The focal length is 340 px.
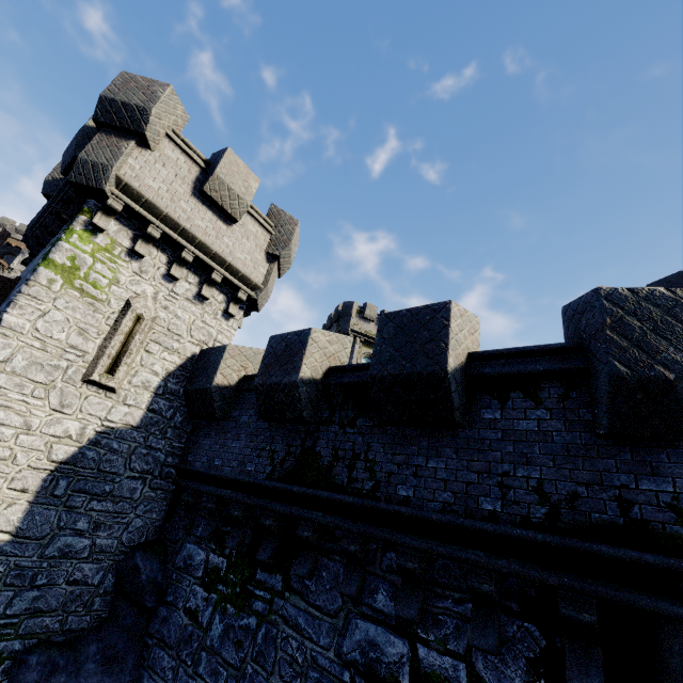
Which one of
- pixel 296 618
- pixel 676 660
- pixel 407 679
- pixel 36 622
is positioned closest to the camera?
pixel 676 660

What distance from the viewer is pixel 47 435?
7.06 meters

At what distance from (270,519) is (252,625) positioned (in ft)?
5.77

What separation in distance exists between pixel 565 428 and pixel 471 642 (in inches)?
112

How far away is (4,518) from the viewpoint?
6438 millimetres

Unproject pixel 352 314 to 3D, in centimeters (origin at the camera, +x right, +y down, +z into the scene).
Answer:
(116, -282, 3544)

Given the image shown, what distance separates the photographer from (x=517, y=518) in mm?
4184

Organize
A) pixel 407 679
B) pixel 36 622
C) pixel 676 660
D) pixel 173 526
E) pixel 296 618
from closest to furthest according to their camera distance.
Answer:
pixel 676 660
pixel 407 679
pixel 296 618
pixel 36 622
pixel 173 526

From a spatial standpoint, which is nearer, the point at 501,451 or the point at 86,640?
the point at 501,451

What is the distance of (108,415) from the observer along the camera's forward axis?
796 centimetres

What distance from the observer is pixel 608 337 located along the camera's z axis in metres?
4.08

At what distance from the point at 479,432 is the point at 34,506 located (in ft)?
28.0

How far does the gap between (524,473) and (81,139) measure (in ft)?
44.3

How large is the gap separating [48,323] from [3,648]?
6065mm

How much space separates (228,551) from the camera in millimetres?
7258

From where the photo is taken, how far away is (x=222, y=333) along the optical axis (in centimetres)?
1064

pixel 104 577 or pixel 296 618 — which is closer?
pixel 296 618

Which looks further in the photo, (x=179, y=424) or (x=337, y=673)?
(x=179, y=424)

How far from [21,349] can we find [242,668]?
7321mm

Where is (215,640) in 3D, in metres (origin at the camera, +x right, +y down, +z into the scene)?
(-2.38, 5.63, 6.43)

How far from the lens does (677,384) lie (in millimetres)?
3709

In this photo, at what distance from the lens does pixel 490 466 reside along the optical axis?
4.62 metres

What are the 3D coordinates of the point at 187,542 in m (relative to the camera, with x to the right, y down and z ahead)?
(-3.67, 4.79, 8.12)
